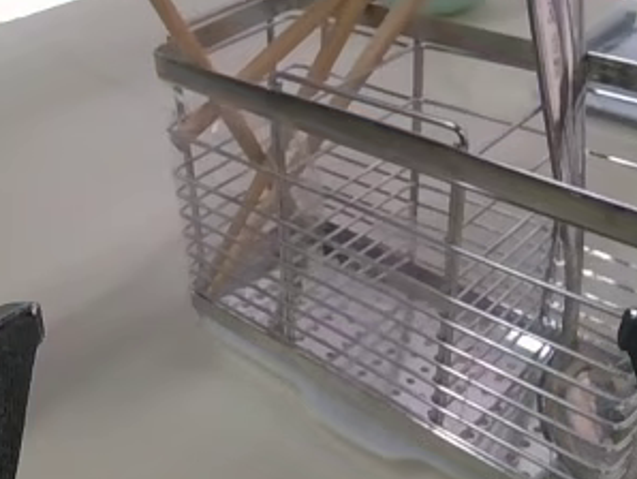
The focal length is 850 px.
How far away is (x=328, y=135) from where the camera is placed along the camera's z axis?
281 mm

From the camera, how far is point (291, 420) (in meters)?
0.352

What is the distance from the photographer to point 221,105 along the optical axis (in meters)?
0.323

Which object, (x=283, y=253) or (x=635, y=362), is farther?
(x=283, y=253)

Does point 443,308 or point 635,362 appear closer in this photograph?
point 635,362

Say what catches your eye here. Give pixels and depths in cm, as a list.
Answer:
- metal spoon (554,86): 28.2 cm

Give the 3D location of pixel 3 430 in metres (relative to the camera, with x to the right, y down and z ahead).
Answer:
(-0.033, 0.020, 0.084)

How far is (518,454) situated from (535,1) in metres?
0.154

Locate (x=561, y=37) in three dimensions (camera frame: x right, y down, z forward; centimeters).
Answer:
(7.6, -6.4, 28.2)

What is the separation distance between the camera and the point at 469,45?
1.055 feet

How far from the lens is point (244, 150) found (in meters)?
0.343

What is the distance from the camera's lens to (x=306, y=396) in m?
0.362

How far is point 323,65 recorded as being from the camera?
0.350 m

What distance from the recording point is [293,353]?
0.373m

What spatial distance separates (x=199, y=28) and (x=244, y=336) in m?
0.144

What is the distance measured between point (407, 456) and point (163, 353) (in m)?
0.123
